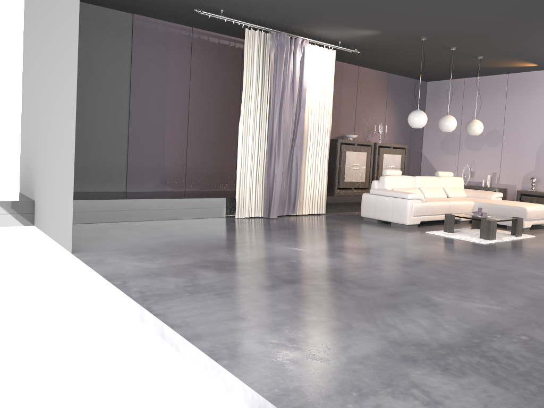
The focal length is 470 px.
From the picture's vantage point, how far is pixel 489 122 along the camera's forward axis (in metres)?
10.4

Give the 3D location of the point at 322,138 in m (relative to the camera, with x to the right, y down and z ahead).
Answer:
(0.87, -0.73, 8.11)

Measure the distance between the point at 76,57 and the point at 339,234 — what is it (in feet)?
12.4

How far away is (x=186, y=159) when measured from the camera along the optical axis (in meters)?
7.83

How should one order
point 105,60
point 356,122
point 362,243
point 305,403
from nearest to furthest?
point 305,403 < point 362,243 < point 105,60 < point 356,122

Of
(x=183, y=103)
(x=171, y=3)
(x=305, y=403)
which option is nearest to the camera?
(x=305, y=403)

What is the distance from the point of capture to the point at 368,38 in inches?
306

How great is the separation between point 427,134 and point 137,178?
741 cm

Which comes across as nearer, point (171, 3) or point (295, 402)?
point (295, 402)

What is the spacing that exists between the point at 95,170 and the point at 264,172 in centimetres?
253

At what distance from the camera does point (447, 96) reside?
11198mm

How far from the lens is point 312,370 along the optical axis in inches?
87.3

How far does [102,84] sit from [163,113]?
1.02 metres

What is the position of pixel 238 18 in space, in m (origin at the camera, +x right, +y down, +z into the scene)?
(-0.50, -2.43, 7.03)

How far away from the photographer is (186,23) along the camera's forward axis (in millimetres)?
7499

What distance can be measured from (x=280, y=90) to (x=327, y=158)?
162 cm

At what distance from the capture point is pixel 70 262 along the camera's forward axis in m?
4.29

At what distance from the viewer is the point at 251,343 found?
249 cm

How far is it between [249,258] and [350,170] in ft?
18.3

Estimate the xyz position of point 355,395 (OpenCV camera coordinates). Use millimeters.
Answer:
(354, 915, 2005)

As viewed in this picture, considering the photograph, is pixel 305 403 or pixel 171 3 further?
pixel 171 3

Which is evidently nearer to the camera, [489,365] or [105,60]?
[489,365]

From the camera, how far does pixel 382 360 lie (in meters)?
2.37
